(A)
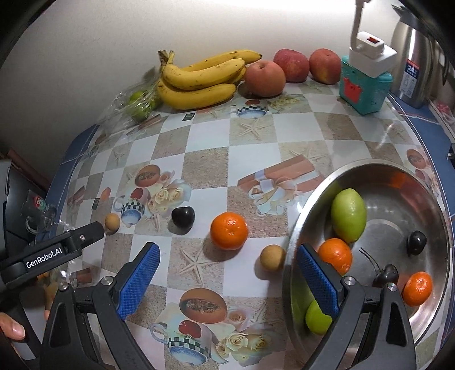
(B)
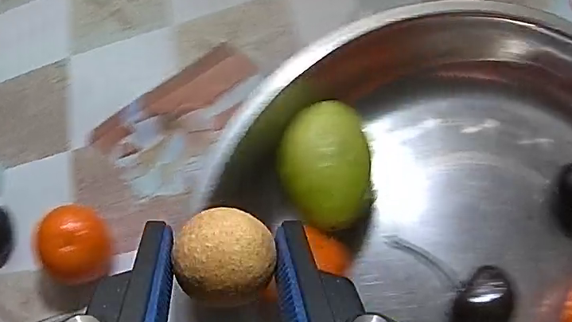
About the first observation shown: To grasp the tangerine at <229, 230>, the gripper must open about 3.6 centimeters.
